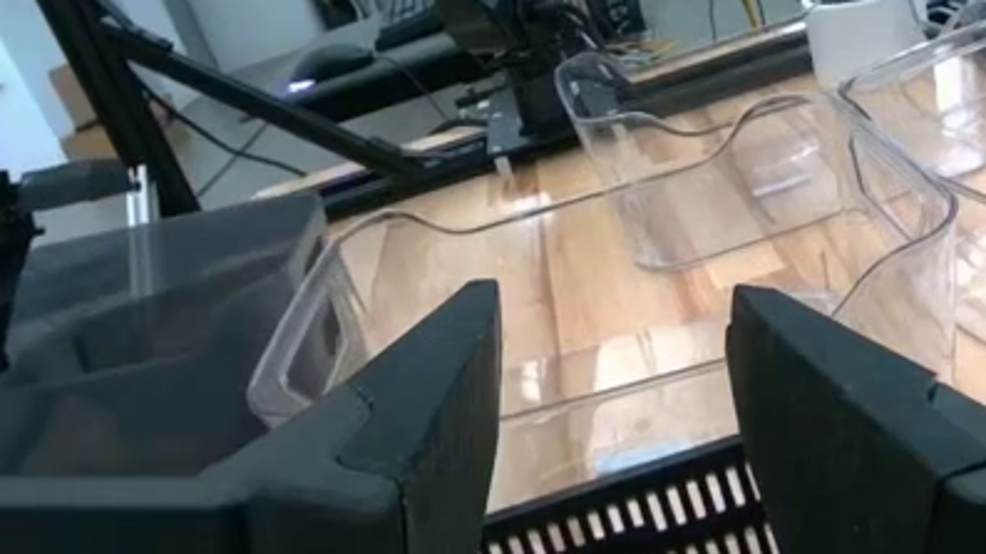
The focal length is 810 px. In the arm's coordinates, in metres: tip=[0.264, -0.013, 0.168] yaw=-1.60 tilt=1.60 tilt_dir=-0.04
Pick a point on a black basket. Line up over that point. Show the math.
Black basket: pixel (649, 540)
Spot straight below the gripper: below the picture
Error right in the picture ≈ -0.020 m
Error up in the picture ≈ 0.112 m
Picture right, in the arm's axes = (cos(yaw), sin(yaw)) = (cos(-1.60), sin(-1.60)) = (-0.029, -1.000)
Picture up, in the arm's axes = (-sin(yaw), cos(yaw)) = (1.000, -0.029)
Move = error right · picture right + error up · picture up = -0.020 · (-0.029, -1.000) + 0.112 · (1.000, -0.029) = (0.113, 0.017) m
Goal = tip + move = (0.264, -0.013) + (0.113, 0.017) = (0.377, 0.004) m
Distance to move = √(0.113² + 0.017²) = 0.114 m
Lined up before the move (within 0.02 m)? 0.114 ≥ 0.02, so no
